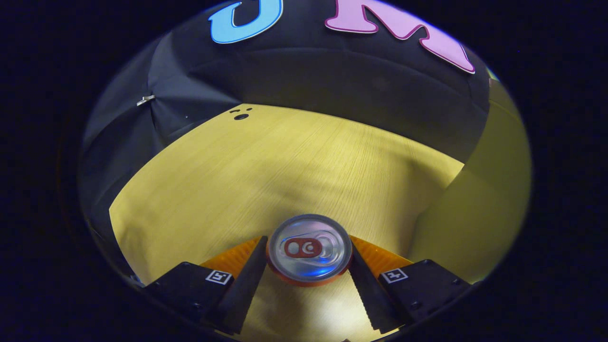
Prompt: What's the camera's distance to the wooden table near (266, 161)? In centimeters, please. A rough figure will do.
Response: 31

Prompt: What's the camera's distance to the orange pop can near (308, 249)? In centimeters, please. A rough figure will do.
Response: 8

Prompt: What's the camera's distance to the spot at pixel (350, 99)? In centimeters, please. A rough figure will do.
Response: 37

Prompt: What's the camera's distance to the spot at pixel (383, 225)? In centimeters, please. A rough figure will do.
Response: 20

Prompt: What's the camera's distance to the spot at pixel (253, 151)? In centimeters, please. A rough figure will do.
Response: 34

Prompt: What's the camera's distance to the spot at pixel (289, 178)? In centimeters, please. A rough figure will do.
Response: 28

